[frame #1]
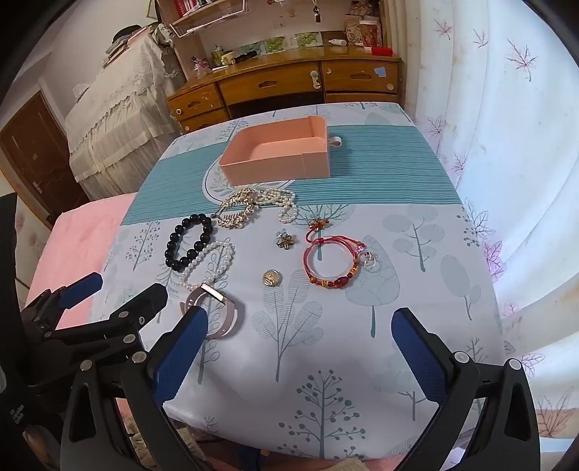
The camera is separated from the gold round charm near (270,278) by 9.9 inches.
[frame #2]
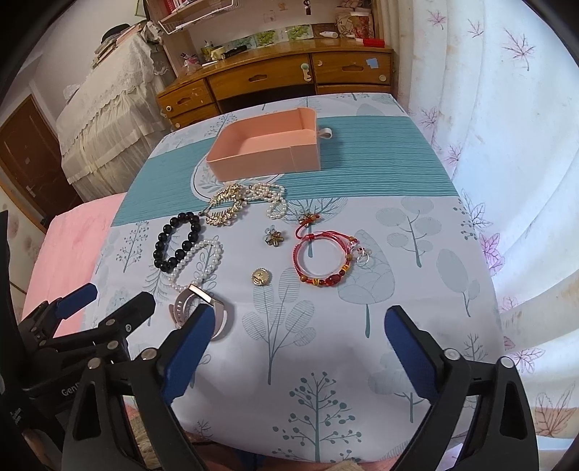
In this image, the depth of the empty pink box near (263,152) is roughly 11.4 inches.
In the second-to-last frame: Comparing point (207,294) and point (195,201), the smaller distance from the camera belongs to point (207,294).
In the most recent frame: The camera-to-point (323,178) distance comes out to 12.0 inches.
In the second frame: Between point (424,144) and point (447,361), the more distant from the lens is point (424,144).
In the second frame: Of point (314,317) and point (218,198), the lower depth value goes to point (314,317).
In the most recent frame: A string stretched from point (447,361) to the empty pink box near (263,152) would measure 12.1 inches.
